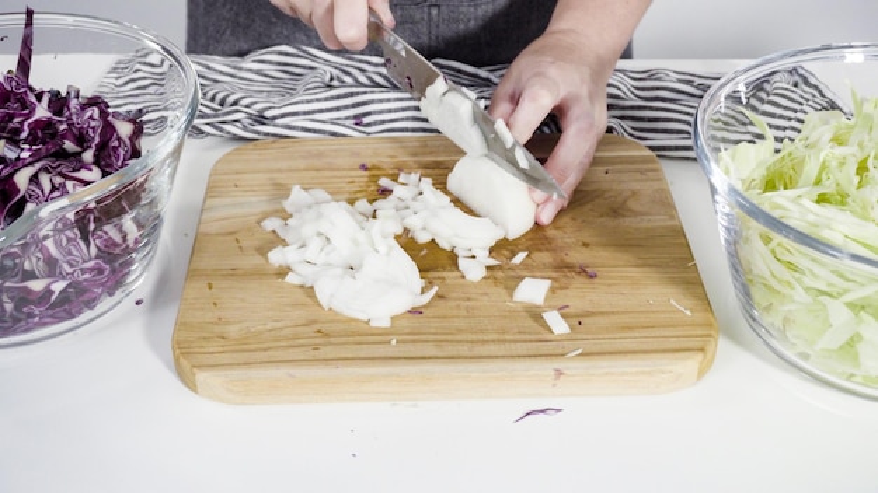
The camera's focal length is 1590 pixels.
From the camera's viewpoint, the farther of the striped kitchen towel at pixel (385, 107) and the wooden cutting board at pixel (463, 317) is the striped kitchen towel.
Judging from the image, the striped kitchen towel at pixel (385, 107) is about 2 feet long.
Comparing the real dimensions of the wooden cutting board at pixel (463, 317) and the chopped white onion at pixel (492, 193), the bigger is the wooden cutting board.
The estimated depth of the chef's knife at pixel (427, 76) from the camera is 4 feet.
